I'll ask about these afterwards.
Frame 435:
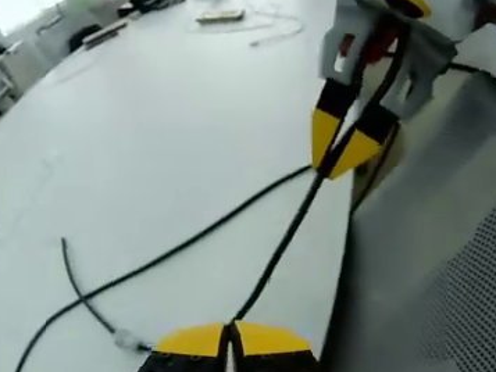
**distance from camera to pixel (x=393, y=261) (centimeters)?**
Roughly 25.3 centimeters.

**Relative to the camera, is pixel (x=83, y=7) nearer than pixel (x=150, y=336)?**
No.

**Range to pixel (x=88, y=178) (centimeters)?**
Roughly 47.2 centimeters.

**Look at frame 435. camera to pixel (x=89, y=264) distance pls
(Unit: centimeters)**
Roughly 35.5 centimeters.

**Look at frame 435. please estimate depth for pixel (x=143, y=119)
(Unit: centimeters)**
Roughly 55.9 centimeters.

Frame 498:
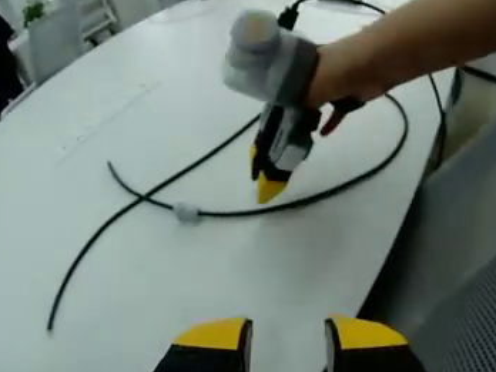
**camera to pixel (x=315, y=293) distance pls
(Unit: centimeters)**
Roughly 28.6 centimeters.

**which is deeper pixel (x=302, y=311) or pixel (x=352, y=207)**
Pixel (x=352, y=207).

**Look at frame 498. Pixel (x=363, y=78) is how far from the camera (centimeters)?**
Roughly 22.6 centimeters.

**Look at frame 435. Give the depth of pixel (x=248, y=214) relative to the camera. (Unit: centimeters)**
Roughly 37.4 centimeters.

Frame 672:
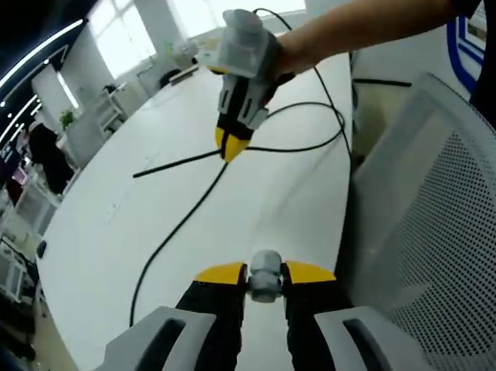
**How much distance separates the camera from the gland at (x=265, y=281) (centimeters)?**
Roughly 10.8 centimeters.

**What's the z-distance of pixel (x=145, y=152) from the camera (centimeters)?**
Roughly 65.7 centimeters.

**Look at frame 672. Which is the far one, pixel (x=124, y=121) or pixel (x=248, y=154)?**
Pixel (x=124, y=121).

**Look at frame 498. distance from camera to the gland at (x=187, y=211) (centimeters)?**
Roughly 36.9 centimeters.

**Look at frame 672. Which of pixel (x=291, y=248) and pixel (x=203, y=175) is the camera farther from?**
Pixel (x=203, y=175).

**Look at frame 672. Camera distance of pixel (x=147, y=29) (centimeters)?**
Roughly 200.0 centimeters.

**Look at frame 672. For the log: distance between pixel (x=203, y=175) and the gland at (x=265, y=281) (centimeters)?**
Roughly 38.9 centimeters.

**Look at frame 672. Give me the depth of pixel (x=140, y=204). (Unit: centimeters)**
Roughly 48.0 centimeters.

